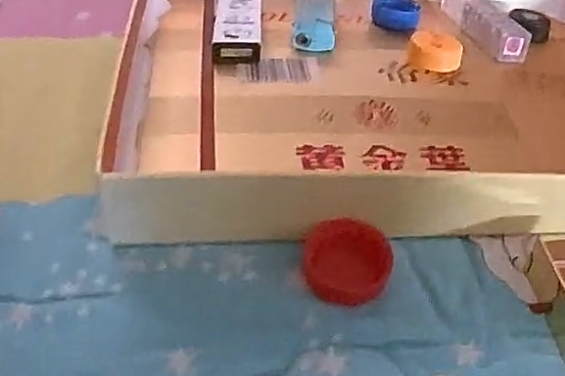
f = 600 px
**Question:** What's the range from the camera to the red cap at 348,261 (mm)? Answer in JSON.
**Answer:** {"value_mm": 208}

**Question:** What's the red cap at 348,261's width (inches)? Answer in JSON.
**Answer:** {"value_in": 1.2}

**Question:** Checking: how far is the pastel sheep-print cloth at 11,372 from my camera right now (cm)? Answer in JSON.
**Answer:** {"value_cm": 15.8}

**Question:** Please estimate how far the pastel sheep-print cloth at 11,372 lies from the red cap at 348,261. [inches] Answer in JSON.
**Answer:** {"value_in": 4.7}

